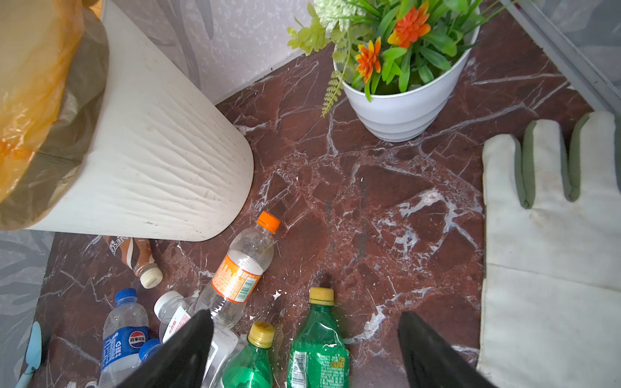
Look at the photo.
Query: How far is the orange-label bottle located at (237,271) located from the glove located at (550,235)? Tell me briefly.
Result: Just about 33.2 centimeters.
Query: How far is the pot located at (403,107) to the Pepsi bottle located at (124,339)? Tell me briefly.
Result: Straight line: 49.2 centimeters.
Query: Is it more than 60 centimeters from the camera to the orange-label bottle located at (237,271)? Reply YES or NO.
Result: NO.
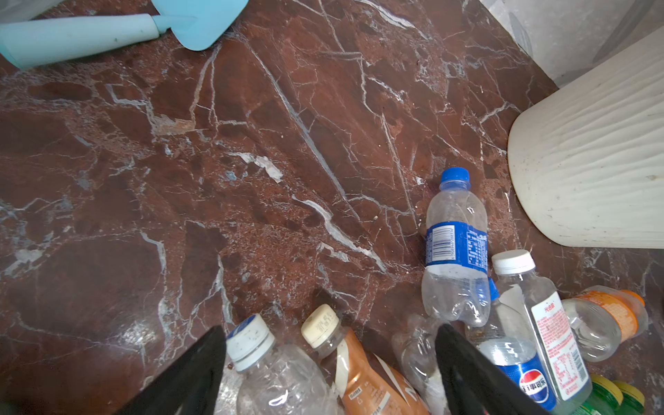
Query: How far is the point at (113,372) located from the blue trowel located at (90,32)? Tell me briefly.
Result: Just about 24.9 centimeters.
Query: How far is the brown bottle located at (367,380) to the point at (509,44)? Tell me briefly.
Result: Straight line: 54.2 centimeters.
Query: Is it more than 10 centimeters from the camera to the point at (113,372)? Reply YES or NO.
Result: YES.
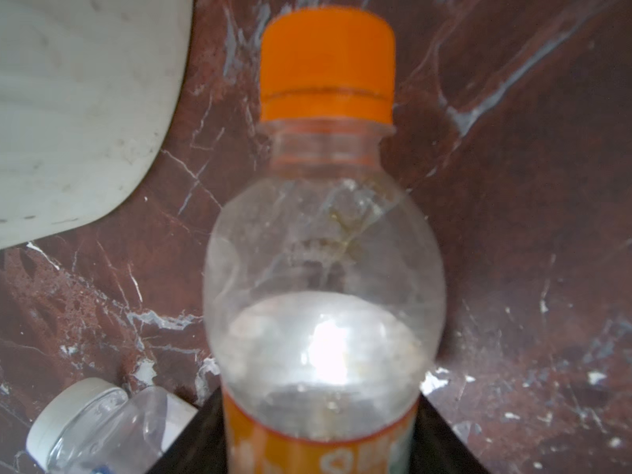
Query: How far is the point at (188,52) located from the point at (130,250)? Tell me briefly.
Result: Just about 9.3 centimeters.
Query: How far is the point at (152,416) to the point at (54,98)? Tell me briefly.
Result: Straight line: 13.8 centimeters.
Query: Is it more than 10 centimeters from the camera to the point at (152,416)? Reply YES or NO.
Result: YES.
